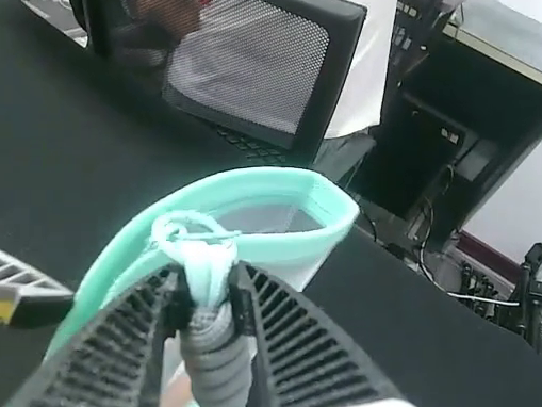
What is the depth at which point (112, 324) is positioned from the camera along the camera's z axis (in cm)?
9.7

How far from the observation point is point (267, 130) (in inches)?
23.94

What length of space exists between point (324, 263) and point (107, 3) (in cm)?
44.8

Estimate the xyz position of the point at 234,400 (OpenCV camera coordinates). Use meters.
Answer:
(-0.011, 0.059, 0.143)

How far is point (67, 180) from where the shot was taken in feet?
1.383

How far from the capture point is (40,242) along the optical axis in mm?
370

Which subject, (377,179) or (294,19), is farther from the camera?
(377,179)

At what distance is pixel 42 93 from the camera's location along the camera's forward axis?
1.605 feet

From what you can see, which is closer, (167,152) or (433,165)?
(167,152)

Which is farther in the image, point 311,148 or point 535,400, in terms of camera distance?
point 311,148

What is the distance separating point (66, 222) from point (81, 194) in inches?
1.33

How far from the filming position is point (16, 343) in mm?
313

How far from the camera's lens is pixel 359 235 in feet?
1.598

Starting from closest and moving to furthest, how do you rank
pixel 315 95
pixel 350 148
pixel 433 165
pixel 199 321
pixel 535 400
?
pixel 199 321 < pixel 535 400 < pixel 315 95 < pixel 350 148 < pixel 433 165

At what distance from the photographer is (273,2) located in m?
0.507

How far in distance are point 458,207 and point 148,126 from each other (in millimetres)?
1001

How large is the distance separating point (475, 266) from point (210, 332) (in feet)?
4.406

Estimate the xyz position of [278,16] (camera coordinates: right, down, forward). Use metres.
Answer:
(0.008, -0.200, 0.518)

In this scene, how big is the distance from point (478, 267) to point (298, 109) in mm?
967

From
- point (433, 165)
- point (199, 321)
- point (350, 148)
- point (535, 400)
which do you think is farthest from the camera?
point (433, 165)

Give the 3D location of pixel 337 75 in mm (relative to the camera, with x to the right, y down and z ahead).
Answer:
(72, -141, 530)

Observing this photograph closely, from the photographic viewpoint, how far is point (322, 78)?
21.18 inches

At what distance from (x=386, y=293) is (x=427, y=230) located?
980 mm
